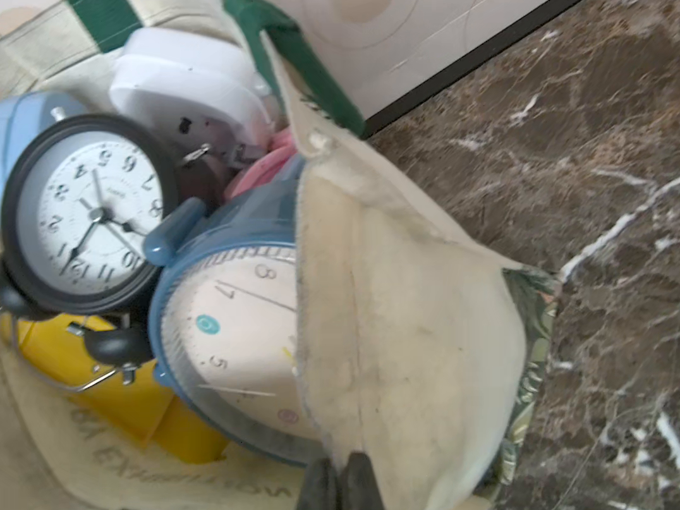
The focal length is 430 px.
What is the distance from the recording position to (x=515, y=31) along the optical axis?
1.272 ft

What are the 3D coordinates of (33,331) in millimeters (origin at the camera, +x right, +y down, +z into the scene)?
(-160, 37, 223)

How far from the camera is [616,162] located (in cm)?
29.8

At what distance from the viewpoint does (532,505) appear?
0.259m

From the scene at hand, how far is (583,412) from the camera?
262 mm

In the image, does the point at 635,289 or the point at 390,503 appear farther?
the point at 635,289

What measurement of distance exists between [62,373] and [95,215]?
9.2cm

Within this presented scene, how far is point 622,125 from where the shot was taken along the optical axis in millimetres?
303

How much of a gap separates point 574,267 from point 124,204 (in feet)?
0.903

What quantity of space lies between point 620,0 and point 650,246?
196 millimetres

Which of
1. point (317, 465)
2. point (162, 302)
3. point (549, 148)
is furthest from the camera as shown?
point (549, 148)

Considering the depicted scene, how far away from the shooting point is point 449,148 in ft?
1.188

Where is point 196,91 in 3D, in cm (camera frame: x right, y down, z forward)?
(-7.3, -7.8, 21.3)

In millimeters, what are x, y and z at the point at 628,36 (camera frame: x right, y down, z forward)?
(222, -157, 321)

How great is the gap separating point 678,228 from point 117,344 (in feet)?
1.068

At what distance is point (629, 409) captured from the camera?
25.2 centimetres

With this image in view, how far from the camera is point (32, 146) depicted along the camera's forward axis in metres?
0.187

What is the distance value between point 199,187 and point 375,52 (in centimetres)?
26.6

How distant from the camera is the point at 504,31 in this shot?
39.6 cm

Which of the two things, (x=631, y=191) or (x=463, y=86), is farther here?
(x=463, y=86)

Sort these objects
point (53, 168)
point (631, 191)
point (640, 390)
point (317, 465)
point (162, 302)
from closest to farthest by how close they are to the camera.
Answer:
point (317, 465)
point (162, 302)
point (53, 168)
point (640, 390)
point (631, 191)

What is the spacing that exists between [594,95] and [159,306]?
1.095 ft

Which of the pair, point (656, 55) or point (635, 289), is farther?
point (656, 55)
